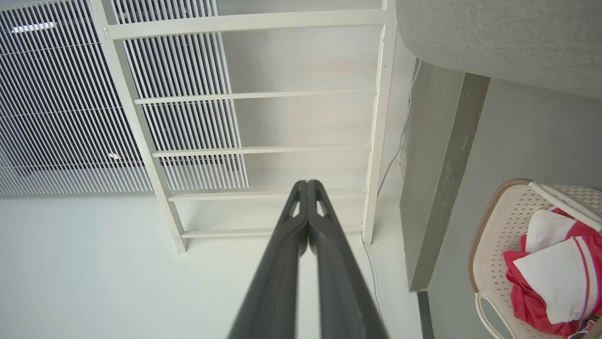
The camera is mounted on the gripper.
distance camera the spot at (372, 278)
The distance between the camera and the spot at (372, 278) comes out to 98.2 cm.
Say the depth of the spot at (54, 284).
The spot at (54, 284) is at a depth of 99.0 cm.
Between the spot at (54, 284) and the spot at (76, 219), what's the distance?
distance from the spot at (54, 284) to the spot at (76, 219) is roughly 30.6 cm
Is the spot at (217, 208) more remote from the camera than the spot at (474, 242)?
yes
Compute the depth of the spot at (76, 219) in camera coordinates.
The distance from the camera to the spot at (76, 219) is 109.4 cm.
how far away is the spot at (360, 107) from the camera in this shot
The spot at (360, 107) appears at a camera distance of 102.3 cm.
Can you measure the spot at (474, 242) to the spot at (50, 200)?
As the crow flies, the spot at (474, 242) to the spot at (50, 200) is 180.0 cm.
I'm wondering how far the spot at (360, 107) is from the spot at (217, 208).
From the spot at (217, 208) to the spot at (360, 107) it is 80.8 cm.
